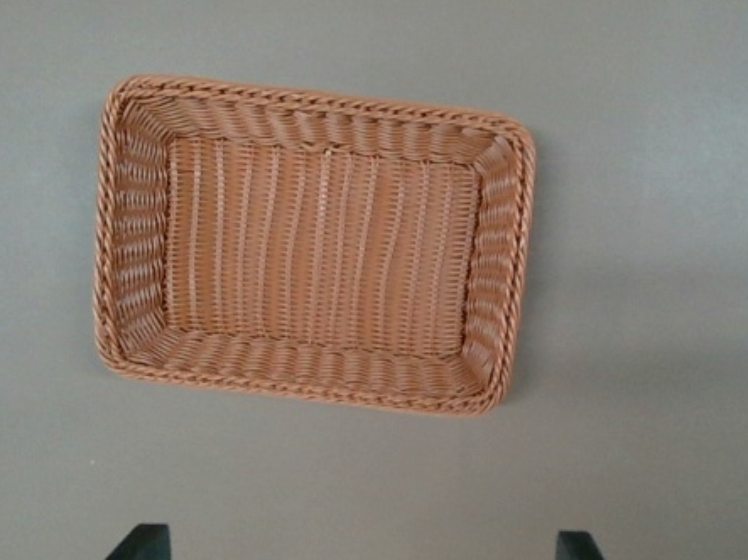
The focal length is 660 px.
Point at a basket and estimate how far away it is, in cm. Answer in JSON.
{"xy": [311, 245], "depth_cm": 58.4}
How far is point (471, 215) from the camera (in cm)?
57.9
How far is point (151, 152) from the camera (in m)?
0.560
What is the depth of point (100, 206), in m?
0.523
